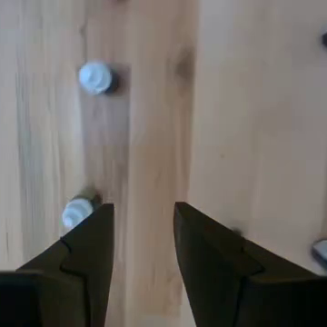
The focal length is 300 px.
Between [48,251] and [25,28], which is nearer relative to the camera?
[48,251]

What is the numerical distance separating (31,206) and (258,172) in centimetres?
16.9

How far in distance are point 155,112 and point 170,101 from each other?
12mm

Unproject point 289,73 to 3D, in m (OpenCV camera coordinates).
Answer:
(0.079, -0.058, 0.201)

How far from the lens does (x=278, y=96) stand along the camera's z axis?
8.00 inches

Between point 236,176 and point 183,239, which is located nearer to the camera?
point 183,239

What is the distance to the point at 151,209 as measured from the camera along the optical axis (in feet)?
0.71

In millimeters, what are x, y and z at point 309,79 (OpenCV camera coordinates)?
(91, -53, 201)

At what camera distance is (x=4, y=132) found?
0.687 feet

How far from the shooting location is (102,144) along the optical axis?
210 millimetres

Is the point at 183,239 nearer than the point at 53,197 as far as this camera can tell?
Yes

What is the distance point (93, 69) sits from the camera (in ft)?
0.54

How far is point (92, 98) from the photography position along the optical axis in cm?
20.5

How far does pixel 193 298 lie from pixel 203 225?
0.02 meters

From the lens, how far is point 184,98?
20.4 cm

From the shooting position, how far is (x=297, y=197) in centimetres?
21.3

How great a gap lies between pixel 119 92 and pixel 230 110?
0.250ft
